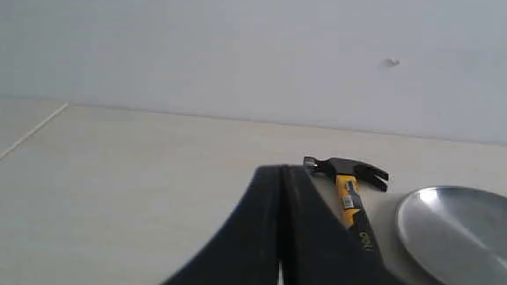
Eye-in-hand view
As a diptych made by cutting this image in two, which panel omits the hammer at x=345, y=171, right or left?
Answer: Left.
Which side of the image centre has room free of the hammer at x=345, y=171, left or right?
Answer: Left.
